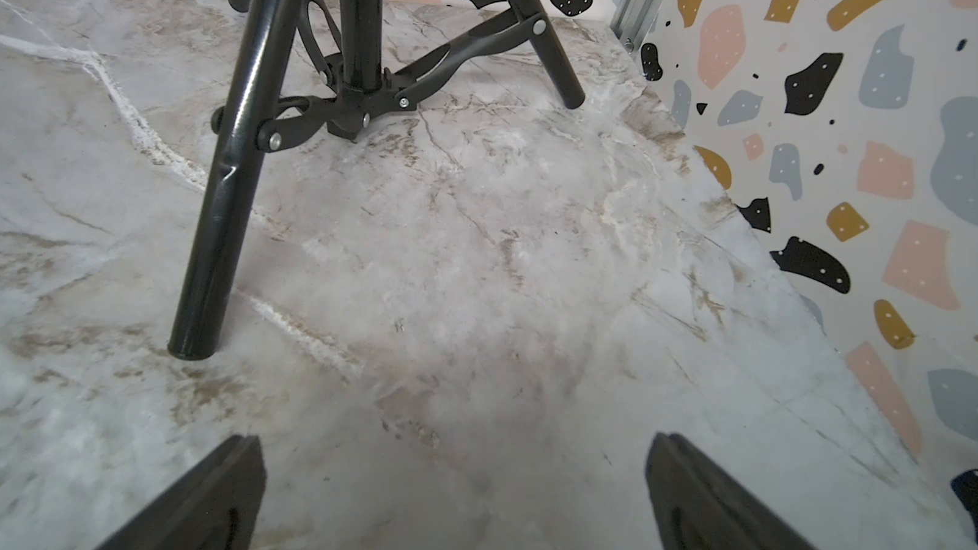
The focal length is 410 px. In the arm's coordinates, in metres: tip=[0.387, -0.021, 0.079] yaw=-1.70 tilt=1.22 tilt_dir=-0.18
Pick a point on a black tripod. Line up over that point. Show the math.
Black tripod: at (235, 142)
Spot straight below the gripper: (434, 512)
Offset right in the picture ≈ -0.080 m
Offset up in the picture ≈ 0.088 m
Picture right, in the arm's axes = (cos(yaw), sin(yaw)) = (cos(-1.70), sin(-1.70)) = (-0.129, -0.992)
Picture up, in the arm's axes = (-sin(yaw), cos(yaw)) = (0.992, -0.129)
Move = offset right × picture right + offset up × picture up = -0.080 × (-0.129, -0.992) + 0.088 × (0.992, -0.129) = (0.098, 0.068) m
Goal = tip + move = (0.387, -0.021) + (0.098, 0.068) = (0.485, 0.047) m
Length of the move = √(0.098² + 0.068²) = 0.119 m
Already lined up (within 0.02 m)? 0.119 ≥ 0.02, so no
